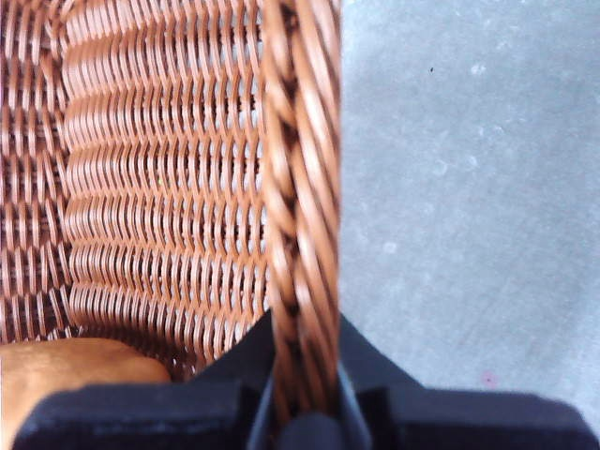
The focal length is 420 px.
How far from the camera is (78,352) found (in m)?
0.184

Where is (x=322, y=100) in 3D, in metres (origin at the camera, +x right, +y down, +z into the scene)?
(0.003, -0.023, 0.080)

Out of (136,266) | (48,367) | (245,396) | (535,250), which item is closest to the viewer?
(245,396)

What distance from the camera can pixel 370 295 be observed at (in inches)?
14.17

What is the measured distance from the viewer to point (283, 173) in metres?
0.084

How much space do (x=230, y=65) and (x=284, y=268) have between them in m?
0.128

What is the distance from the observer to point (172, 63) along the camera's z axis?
0.197m

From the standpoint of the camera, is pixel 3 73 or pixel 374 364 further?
pixel 3 73

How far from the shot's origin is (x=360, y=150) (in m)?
0.396

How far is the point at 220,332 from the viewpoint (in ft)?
0.606

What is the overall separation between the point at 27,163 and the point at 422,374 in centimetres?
30.4

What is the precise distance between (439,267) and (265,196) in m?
0.293

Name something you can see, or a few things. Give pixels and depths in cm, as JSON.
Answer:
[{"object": "basket", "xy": [300, 187], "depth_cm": 8.3}, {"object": "potato", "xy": [71, 374], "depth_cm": 16.9}, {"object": "grey speckled bench", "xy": [468, 187], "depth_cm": 36.1}]

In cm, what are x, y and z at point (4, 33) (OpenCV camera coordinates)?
(-15.9, -10.0, 22.0)

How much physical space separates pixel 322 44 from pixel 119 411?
0.222ft

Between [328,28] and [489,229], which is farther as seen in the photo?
[489,229]

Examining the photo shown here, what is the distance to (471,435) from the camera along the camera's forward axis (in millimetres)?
53

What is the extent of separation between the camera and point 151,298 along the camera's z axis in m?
0.205
